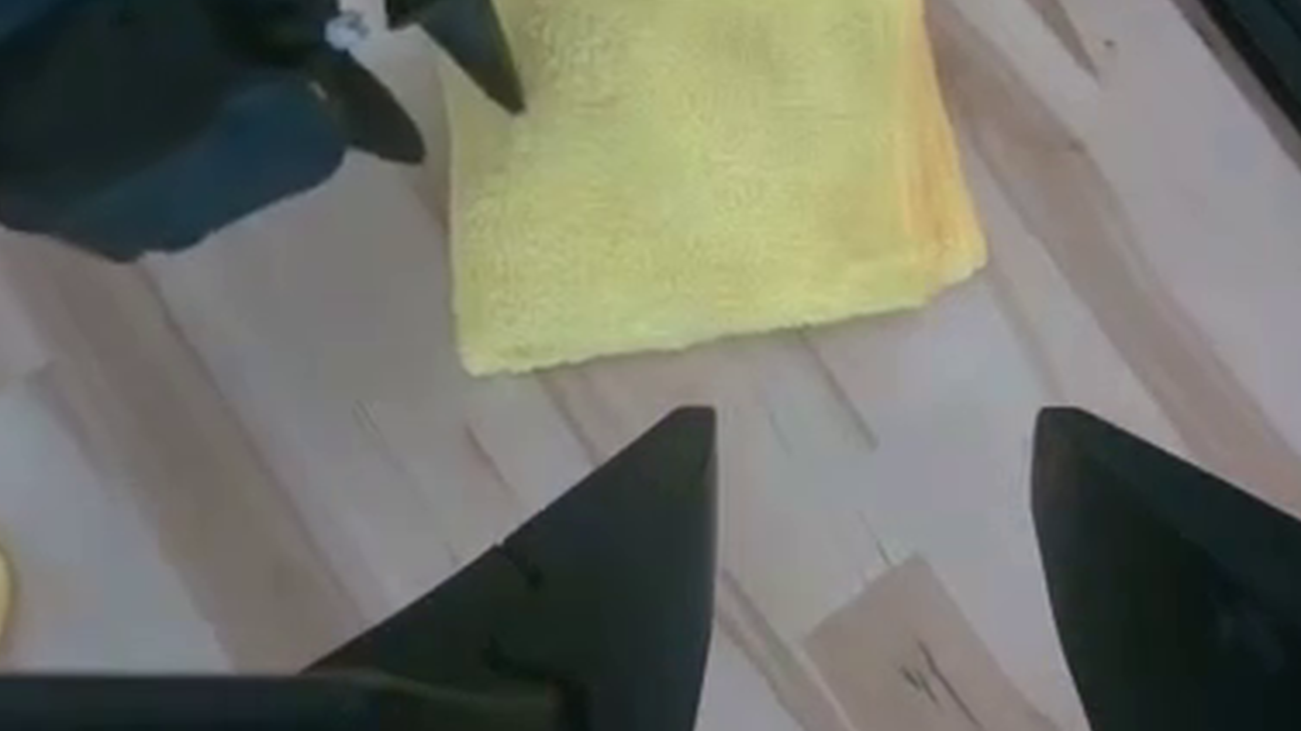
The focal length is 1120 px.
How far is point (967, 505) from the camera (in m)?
0.34
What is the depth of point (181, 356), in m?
0.32
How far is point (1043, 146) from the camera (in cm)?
35.8
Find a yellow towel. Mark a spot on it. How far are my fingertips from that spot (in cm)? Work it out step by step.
Where the fingertips would meet: pixel (878, 448), depth ≈ 10.9 cm
Yellow towel: pixel (716, 194), depth ≈ 32.2 cm
Forward = object depth - fingertip depth = 32.2 - 10.9 = 21.3 cm
Right of the fingertips ≈ -2.6 cm
Down from the fingertips ≈ -3.6 cm
Straight-line distance = √(forward² + right² + down²) = √(21.3² + (-2.6)² + (-3.6)²) = 21.8 cm
